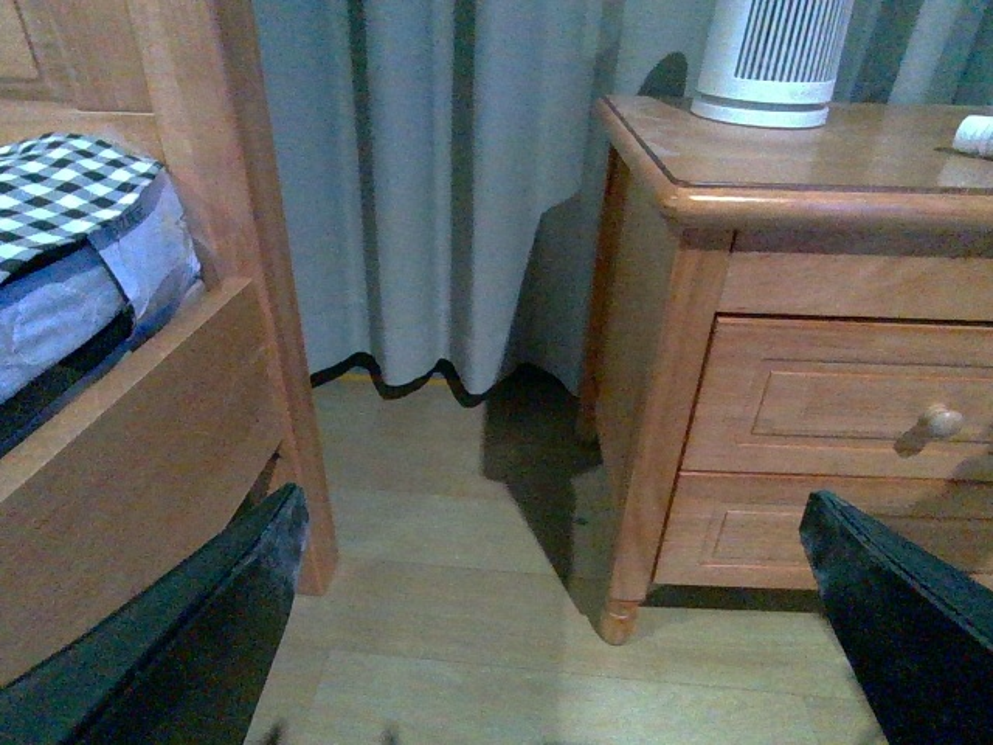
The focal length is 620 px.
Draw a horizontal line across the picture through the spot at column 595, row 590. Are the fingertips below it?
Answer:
no
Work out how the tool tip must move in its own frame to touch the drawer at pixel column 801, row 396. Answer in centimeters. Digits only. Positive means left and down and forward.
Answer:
(-22.4, 17.5, 32.2)
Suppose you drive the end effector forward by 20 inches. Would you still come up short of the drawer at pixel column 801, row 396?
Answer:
no
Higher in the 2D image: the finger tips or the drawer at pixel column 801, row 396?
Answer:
the drawer at pixel column 801, row 396
